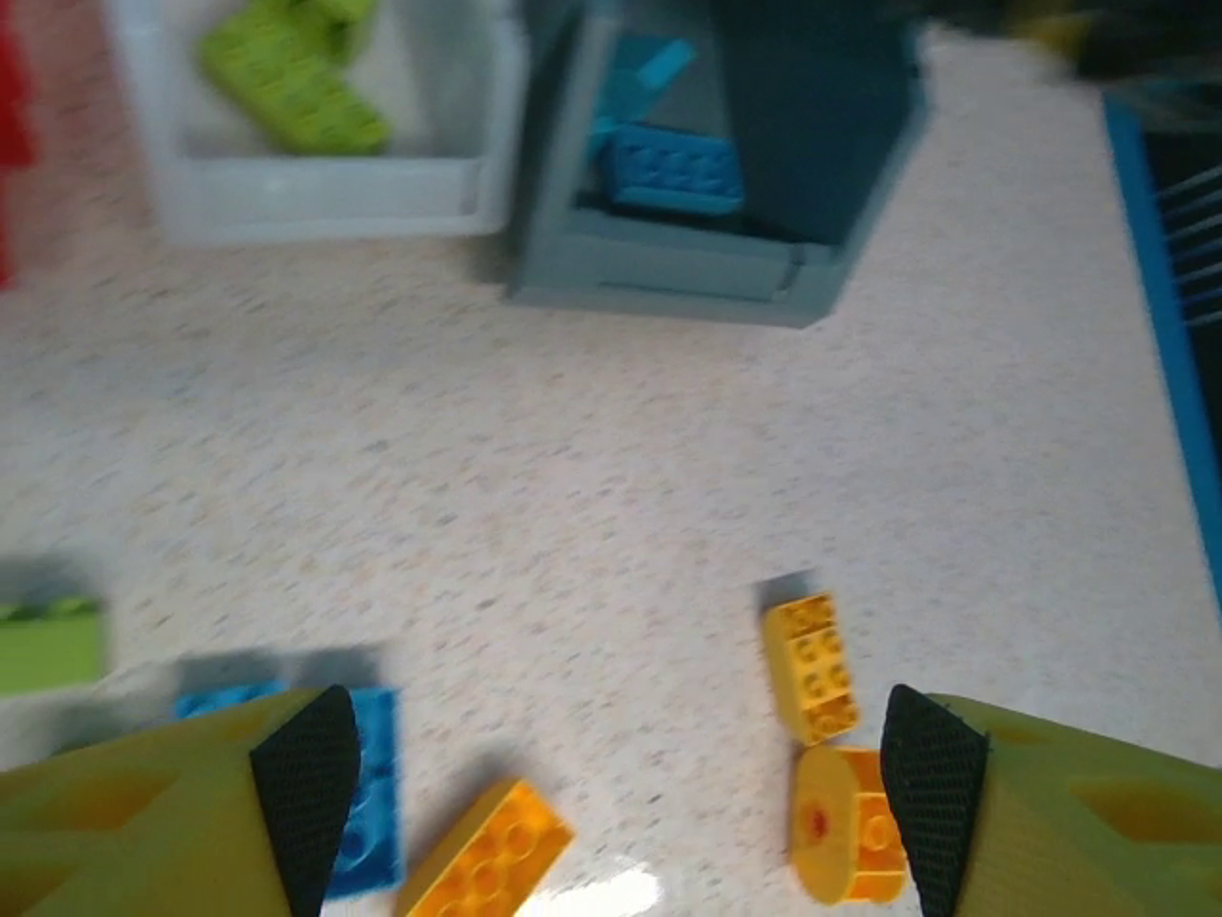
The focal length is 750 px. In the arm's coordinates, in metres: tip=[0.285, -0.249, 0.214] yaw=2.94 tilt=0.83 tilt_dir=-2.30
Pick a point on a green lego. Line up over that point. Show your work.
Green lego: at (48, 640)
Where the gripper would land: (352, 658)
Gap right in the image ≈ -0.087 m
Gap up in the image ≈ 0.007 m
Image right, in the arm's axes = (cos(yaw), sin(yaw)) = (cos(2.94), sin(2.94)) = (-0.980, 0.200)
Image up, in the arm's axes = (-sin(yaw), cos(yaw)) = (-0.200, -0.980)
Move = gap right * image right + gap up * image up = -0.087 * (-0.980, 0.200) + 0.007 * (-0.200, -0.980) = (0.084, -0.024) m
Target = tip + move = (0.285, -0.249) + (0.084, -0.024) = (0.369, -0.273) m
Distance to move = sqrt(0.084^2 + (-0.024)^2) = 0.087 m
Already lined up (within 0.02 m)? 0.087 >= 0.02, so no
